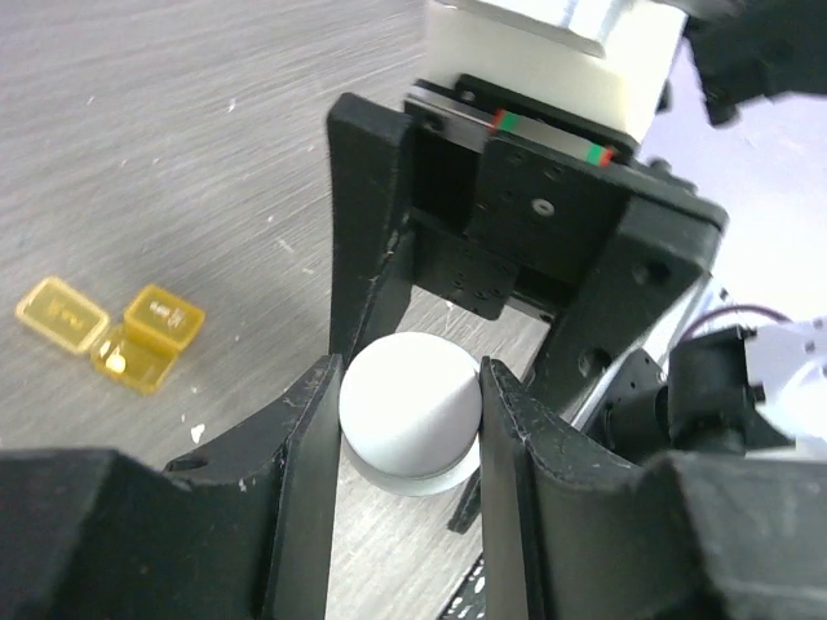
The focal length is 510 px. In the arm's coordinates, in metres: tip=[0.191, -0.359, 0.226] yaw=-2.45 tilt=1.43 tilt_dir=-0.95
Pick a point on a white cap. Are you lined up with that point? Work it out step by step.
White cap: pixel (411, 394)
Spot straight below the gripper: (406, 369)
Gap right in the image ≈ -0.003 m
Gap up in the image ≈ -0.012 m
Image right, in the arm's axes = (cos(yaw), sin(yaw)) = (cos(-2.45), sin(-2.45)) = (-0.770, -0.638)
Image up, in the arm's axes = (-sin(yaw), cos(yaw)) = (0.638, -0.770)
Move = gap right × image right + gap up × image up = -0.003 × (-0.770, -0.638) + (-0.012) × (0.638, -0.770) = (-0.005, 0.011) m
Target = tip + move = (0.191, -0.359) + (-0.005, 0.011) = (0.186, -0.348) m
Length of the move = √((-0.005)² + 0.011²) = 0.012 m
Lined up (within 0.02 m)? 0.012 < 0.02, so yes
